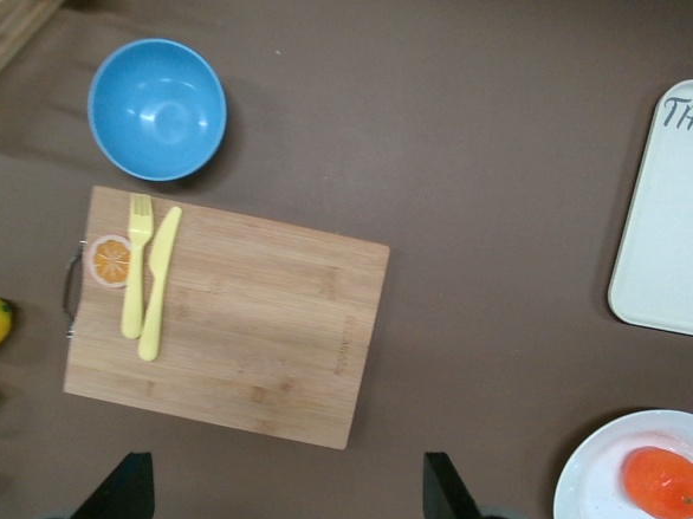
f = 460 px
- in-plane offset from the gripper axis to the yellow knife at (163, 242): 15.7 cm to the left / 8.3 cm up
- jaw tip to the cutting board at (271, 302) distance: 34.5 cm
- sideways offset of the orange at (108, 257) from fingertips: 21.9 cm to the left
- fingertip plane to the orange at (108, 257): 33.9 cm
